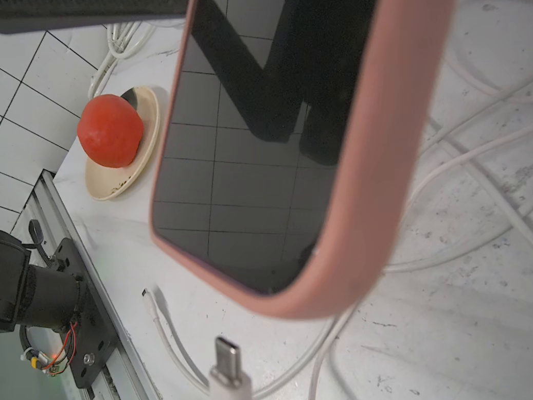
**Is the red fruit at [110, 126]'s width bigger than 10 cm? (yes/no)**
no

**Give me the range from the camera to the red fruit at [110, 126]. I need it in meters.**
0.399

